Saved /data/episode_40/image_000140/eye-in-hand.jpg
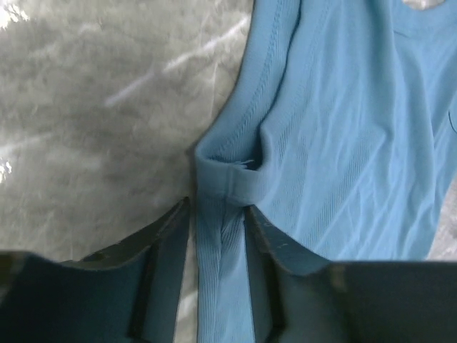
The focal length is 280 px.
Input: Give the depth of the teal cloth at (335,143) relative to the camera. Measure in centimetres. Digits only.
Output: 20.0
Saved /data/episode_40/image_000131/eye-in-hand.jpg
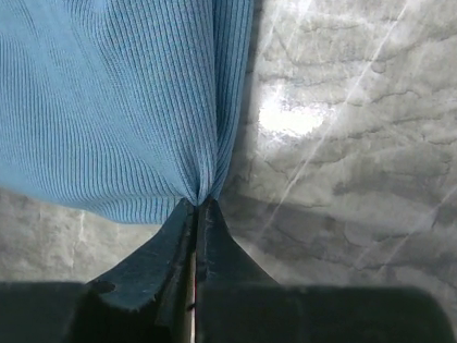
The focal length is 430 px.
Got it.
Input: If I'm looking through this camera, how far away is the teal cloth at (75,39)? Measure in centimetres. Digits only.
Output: 13.7
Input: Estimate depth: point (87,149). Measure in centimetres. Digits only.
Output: 15.5
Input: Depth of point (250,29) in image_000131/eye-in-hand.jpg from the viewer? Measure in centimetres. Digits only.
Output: 12.4
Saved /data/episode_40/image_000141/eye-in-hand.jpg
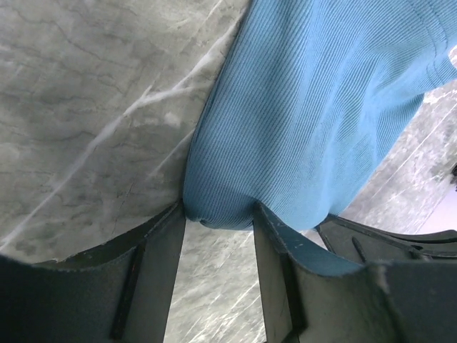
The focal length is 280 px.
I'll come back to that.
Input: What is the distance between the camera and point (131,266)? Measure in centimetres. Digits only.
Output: 7.6
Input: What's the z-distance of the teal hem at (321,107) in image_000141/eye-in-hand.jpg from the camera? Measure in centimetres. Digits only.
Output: 15.4
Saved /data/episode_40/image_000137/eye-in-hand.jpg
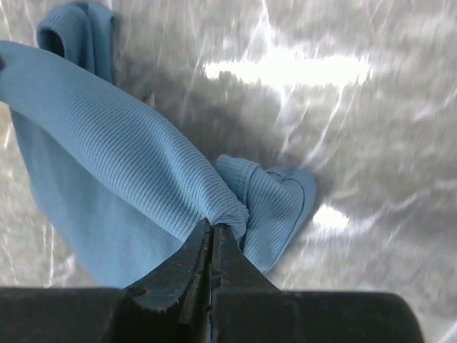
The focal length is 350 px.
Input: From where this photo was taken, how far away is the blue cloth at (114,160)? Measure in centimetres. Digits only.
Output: 15.4
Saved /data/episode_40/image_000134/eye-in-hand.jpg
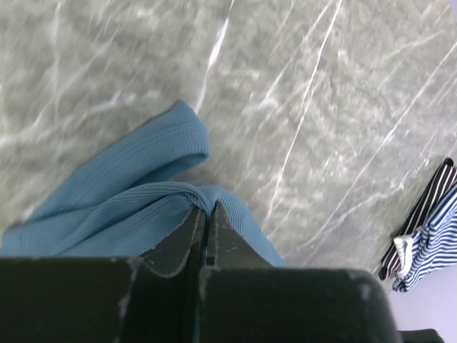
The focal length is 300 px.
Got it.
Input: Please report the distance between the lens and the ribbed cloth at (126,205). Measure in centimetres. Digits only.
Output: 17.9
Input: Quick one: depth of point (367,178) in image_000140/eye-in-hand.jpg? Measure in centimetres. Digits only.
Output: 23.5
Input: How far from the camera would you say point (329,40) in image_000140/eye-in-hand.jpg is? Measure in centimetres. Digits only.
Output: 16.8
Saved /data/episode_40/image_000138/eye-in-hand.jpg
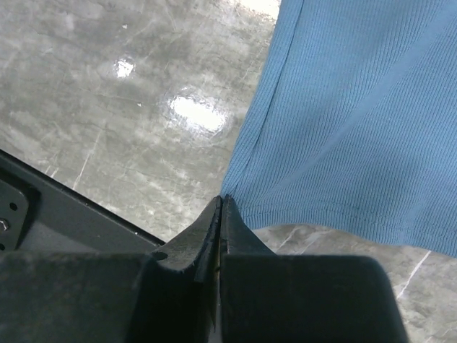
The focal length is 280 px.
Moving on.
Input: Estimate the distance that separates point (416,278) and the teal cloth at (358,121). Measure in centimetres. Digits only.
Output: 11.6
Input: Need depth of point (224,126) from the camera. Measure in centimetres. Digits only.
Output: 17.3
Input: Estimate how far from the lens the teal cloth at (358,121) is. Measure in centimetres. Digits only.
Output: 15.5
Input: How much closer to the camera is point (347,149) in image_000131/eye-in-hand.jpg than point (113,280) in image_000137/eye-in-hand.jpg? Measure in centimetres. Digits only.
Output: 11.5
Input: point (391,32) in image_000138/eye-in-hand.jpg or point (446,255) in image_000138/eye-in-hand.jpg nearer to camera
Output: point (391,32) in image_000138/eye-in-hand.jpg
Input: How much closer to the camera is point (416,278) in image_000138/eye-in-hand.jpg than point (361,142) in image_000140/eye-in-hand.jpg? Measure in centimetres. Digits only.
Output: 3.1
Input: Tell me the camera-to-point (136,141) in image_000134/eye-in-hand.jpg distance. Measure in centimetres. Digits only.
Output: 18.2
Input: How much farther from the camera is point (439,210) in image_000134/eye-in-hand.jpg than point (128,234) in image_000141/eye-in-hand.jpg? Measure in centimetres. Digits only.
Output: 39.0
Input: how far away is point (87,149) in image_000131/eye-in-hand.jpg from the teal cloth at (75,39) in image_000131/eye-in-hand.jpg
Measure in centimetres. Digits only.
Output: 4.0
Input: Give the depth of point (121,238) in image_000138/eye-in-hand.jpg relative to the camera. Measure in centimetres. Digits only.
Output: 20.9
